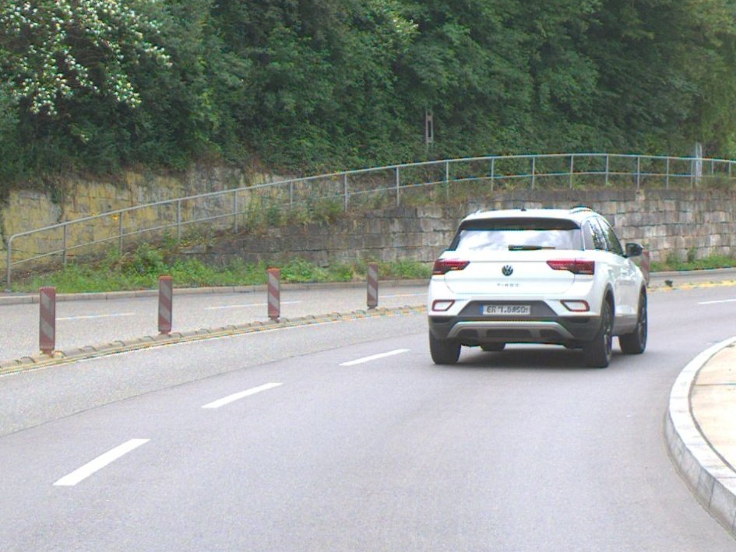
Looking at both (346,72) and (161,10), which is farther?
(346,72)

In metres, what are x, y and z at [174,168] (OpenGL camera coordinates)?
(-3.67, 2.02, -50.41)

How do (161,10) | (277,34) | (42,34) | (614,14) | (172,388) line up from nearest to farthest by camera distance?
1. (172,388)
2. (42,34)
3. (161,10)
4. (277,34)
5. (614,14)

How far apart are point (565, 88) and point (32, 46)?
20.4 m

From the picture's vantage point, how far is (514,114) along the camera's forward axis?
203ft

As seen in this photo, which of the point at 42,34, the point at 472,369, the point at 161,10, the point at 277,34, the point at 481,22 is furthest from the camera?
the point at 481,22

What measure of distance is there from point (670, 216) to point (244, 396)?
145 ft

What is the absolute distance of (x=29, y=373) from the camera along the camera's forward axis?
24125mm

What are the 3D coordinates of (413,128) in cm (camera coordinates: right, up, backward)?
(98, 316, -5782)

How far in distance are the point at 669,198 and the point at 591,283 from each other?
40237mm

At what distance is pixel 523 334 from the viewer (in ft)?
83.0

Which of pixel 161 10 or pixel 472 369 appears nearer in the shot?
pixel 472 369

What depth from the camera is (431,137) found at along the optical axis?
192 feet

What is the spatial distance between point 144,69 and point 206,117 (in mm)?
3071

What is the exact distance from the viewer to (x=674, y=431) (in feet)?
63.1

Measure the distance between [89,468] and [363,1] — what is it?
39.2m

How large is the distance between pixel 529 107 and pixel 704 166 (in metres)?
12.2

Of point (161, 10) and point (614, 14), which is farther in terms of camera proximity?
point (614, 14)

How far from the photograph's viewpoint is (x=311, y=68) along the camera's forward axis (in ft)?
174

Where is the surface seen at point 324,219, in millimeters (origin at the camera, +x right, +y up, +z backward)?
(-855, 1082, -52094)

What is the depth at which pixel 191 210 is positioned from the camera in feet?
166

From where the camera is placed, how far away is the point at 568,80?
2495 inches

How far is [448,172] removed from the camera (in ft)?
194
